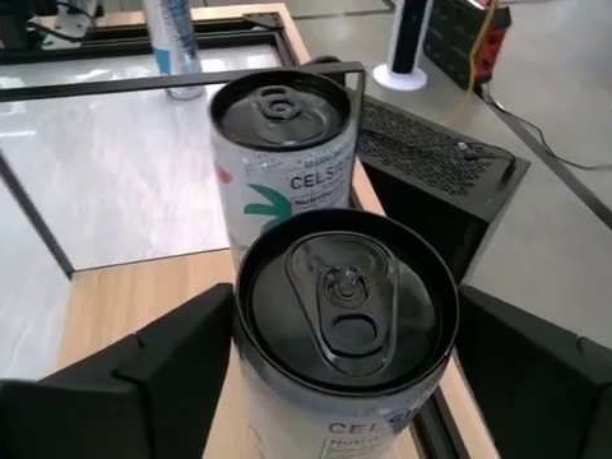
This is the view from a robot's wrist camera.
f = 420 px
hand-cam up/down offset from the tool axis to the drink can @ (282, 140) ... Up: 3 centimetres
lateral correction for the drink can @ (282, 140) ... Left
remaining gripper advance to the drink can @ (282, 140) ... 5 centimetres
